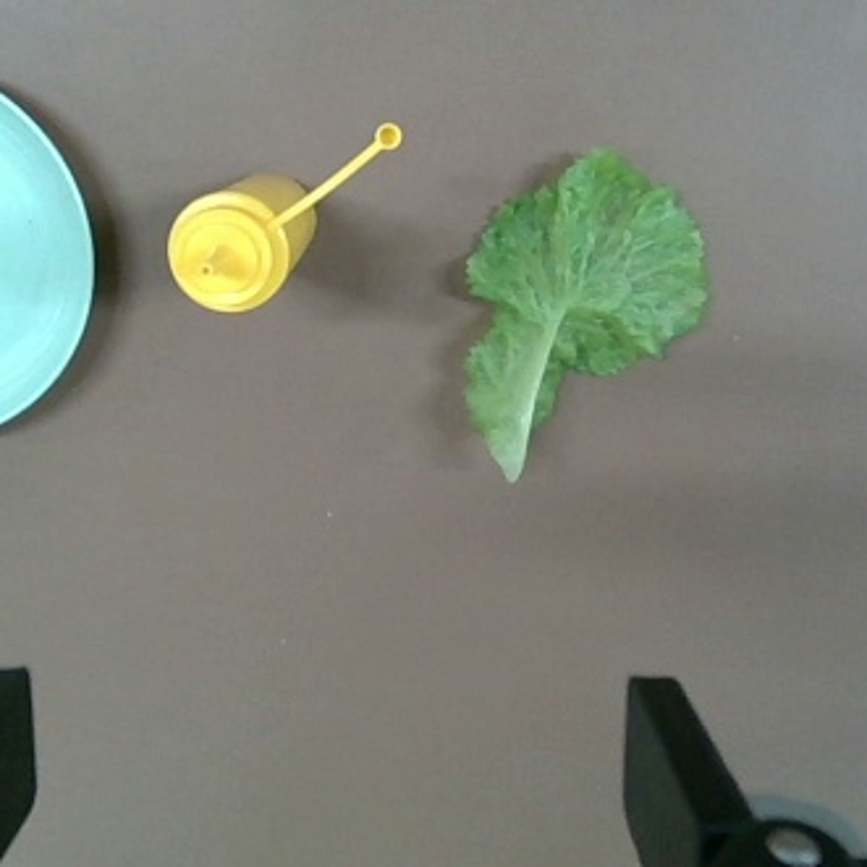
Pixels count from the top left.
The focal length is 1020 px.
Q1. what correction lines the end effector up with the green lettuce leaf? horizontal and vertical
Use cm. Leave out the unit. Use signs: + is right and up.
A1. [10.8, 5.0]

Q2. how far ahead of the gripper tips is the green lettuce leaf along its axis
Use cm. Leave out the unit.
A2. 36.4

